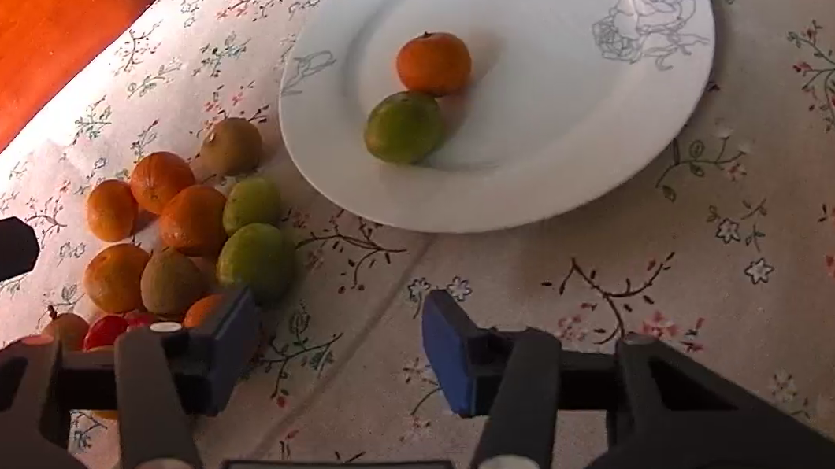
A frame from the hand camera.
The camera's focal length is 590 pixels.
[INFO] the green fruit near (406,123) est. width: 0.031m
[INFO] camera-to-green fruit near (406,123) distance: 0.222m
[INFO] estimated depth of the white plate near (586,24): 0.240m
